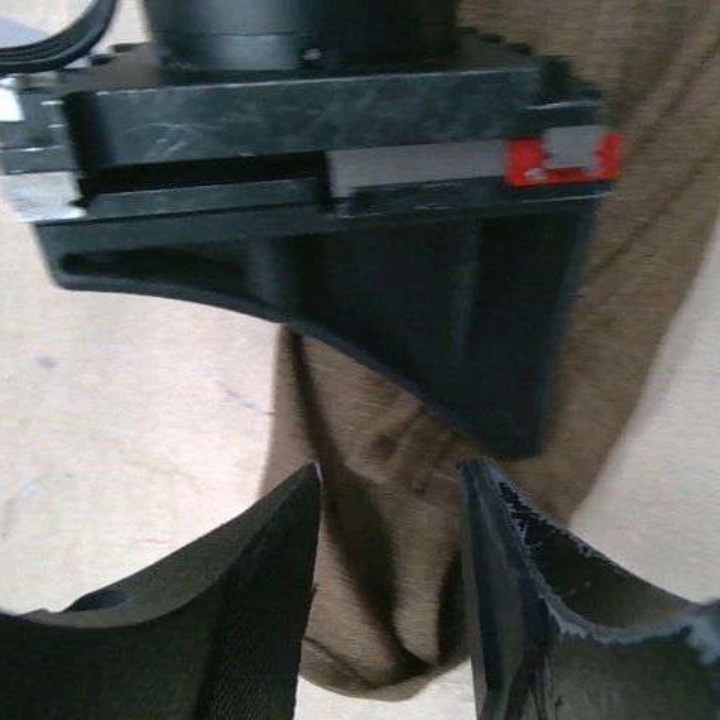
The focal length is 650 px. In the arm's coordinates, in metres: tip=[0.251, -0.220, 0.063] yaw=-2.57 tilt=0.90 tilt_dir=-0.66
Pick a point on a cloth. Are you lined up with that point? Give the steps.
Cloth: at (681, 59)
Spot straight below the gripper: (434, 462)
Gap right in the image ≈ 0.059 m
Gap up in the image ≈ 0.107 m
Image right, in the arm's axes = (cos(yaw), sin(yaw)) = (cos(-2.57), sin(-2.57)) = (-0.841, -0.541)
Image up, in the arm's axes = (-sin(yaw), cos(yaw)) = (0.541, -0.841)
Move = gap right × image right + gap up × image up = 0.059 × (-0.841, -0.541) + 0.107 × (0.541, -0.841) = (0.008, -0.122) m
Goal = tip + move = (0.251, -0.220) + (0.008, -0.122) = (0.259, -0.342) m
Length of the move = √(0.008² + (-0.122)²) = 0.122 m
Lined up (within 0.02 m)? 0.122 ≥ 0.02, so no
